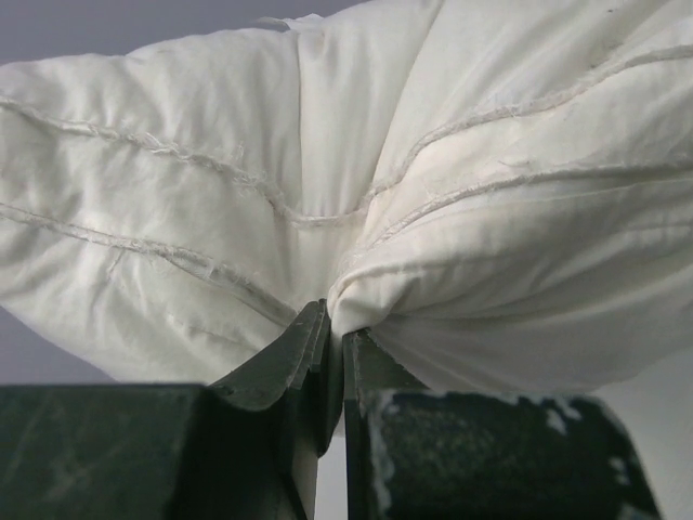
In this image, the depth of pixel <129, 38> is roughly 0.492 m.
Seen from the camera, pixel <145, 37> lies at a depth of 0.499 m.
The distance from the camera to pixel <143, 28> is 0.501 m.
